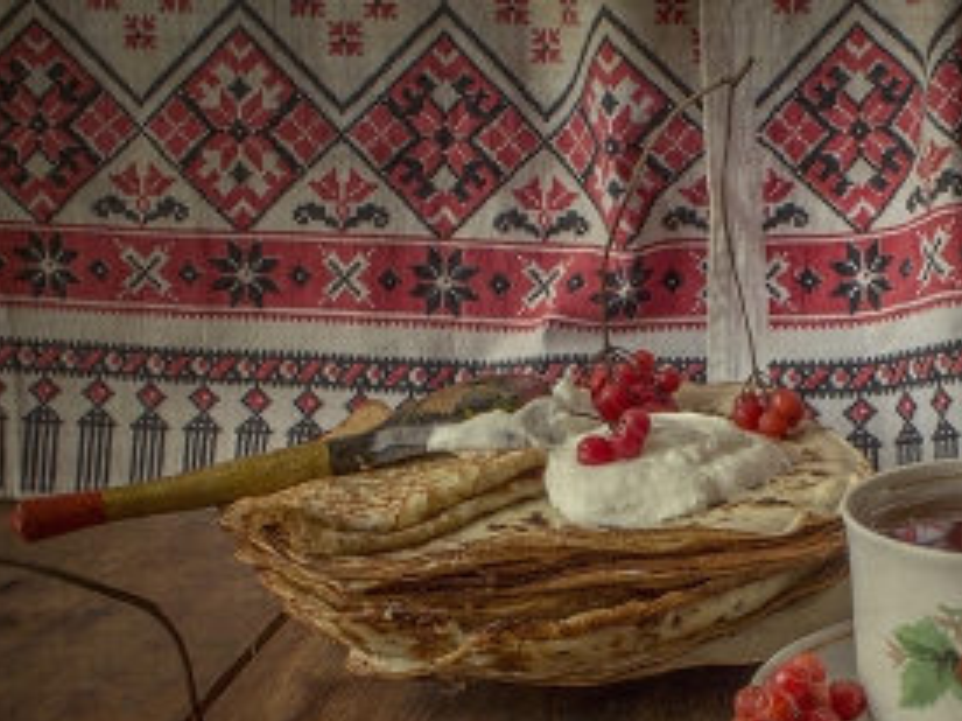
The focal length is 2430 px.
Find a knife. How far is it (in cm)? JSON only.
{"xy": [285, 460], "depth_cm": 75.7}
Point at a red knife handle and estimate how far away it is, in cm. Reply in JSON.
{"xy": [173, 491], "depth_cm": 74.4}
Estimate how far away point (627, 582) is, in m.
0.68
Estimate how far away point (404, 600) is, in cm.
67.9
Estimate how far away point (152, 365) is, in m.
0.99
